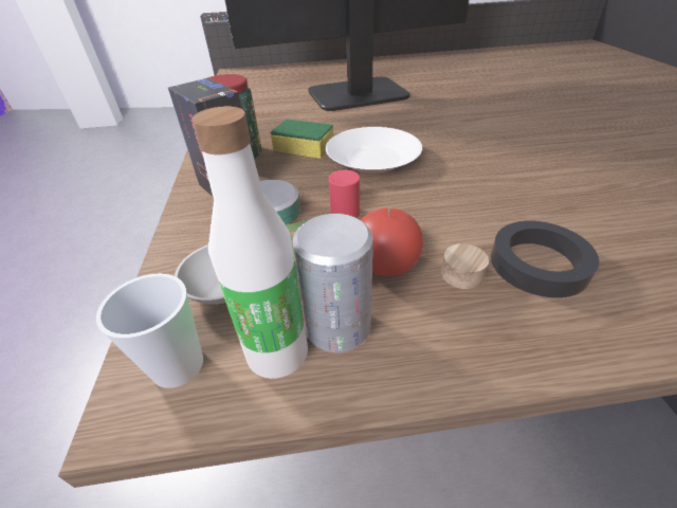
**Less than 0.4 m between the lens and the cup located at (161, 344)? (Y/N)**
Y.

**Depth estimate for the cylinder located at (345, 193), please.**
Approx. 0.493 m.

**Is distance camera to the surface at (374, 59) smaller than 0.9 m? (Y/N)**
N.

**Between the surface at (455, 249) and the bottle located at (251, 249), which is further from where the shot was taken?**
The surface at (455, 249).

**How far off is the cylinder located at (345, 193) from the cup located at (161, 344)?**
Approx. 0.290 m.

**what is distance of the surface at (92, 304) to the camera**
Approx. 1.536 m.

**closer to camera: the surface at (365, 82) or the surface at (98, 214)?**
The surface at (365, 82).

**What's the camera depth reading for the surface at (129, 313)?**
Approx. 0.327 m.

